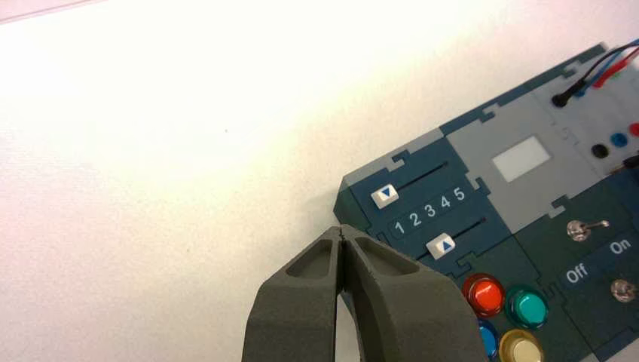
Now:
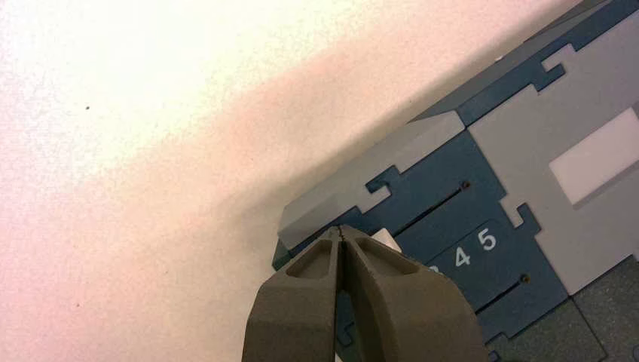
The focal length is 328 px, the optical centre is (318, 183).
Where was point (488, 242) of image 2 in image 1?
[460, 195]
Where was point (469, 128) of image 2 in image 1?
[446, 136]
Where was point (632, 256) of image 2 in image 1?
[547, 214]
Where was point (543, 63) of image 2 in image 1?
[483, 110]
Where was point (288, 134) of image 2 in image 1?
[342, 157]
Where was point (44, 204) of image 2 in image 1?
[186, 181]
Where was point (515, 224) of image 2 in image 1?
[475, 188]
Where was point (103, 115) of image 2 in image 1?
[234, 135]
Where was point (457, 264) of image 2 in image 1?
[442, 205]
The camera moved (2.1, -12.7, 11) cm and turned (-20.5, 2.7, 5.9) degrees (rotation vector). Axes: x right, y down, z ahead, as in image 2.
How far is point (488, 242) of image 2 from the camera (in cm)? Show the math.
Match in image 1: (460, 195)
Lens distortion: small
With the camera's turn undone = (460, 195) rotated by (20.5, -2.7, -5.9) degrees = (444, 60)
Parallax in y = 60 - 242 = -182 px
Pixels from centre = 60 - 183 = -123 px
Depth = (focal length · move down - pixels from centre · move ahead) / parallax = (328 · (-12.7) - (-123) · 11) / (-182) = (-4165.6 - (-1353)) / (-182) = -2812.6 / (-182) = 15.5 cm
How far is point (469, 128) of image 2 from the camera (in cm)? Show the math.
Match in image 1: (446, 136)
Lens distortion: small
With the camera's turn undone = (446, 136) rotated by (20.5, -2.7, -5.9) degrees = (432, -8)
Parallax in y = -8 - 128 = -136 px
Pixels from centre = -8 - 183 = -191 px
Depth = (focal length · move down - pixels from centre · move ahead) / parallax = (328 · (-12.7) - (-191) · 11) / (-136) = (-4165.6 - (-2101)) / (-136) = -2064.6 / (-136) = 15.2 cm
